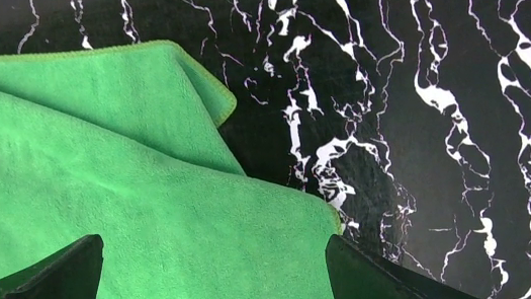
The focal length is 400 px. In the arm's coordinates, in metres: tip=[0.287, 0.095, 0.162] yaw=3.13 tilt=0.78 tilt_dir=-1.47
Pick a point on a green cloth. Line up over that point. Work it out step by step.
Green cloth: at (23, 154)
Spot straight below the gripper: (238, 201)
Gap right in the picture ≈ -0.167 m
Gap up in the picture ≈ 0.036 m
Picture right, in the arm's axes = (cos(yaw), sin(yaw)) = (cos(3.13), sin(3.13)) = (-1.000, 0.012)
Picture up, in the arm's axes = (-sin(yaw), cos(yaw)) = (-0.012, -1.000)
Move = gap right · picture right + gap up · picture up = -0.167 · (-1.000, 0.012) + 0.036 · (-0.012, -1.000) = (0.167, -0.038) m
Goal = tip + move = (0.287, 0.095) + (0.167, -0.038) = (0.454, 0.057) m
Distance to move = √(0.167² + (-0.038)²) = 0.171 m
Lined up to begin with (within 0.02 m)? 0.171 ≥ 0.02, so no
